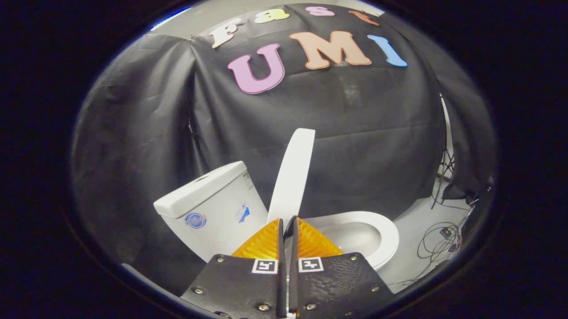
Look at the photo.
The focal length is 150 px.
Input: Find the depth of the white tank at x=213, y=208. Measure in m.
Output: 0.271 metres, roughly.
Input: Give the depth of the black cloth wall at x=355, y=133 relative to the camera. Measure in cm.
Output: I'd estimate 57.2 centimetres.
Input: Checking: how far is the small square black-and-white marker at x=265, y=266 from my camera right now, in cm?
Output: It's roughly 6.1 centimetres from the lens.
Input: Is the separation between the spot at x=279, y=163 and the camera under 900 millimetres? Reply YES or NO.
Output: YES
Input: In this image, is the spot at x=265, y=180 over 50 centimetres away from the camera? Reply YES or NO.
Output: YES
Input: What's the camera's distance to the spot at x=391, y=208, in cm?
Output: The depth is 65.4 centimetres.
